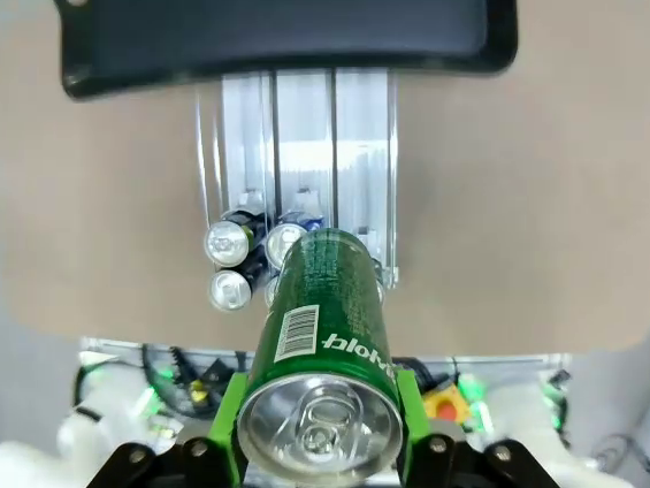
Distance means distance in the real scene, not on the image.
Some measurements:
Can you measure point (14, 482) to point (613, 234)?

1.011m

What's the spatial distance between point (56, 140) and point (511, 138)?

0.681m

Point (219, 204) to point (144, 100), how far?

0.190m

Estimate depth: point (56, 140).

0.566m

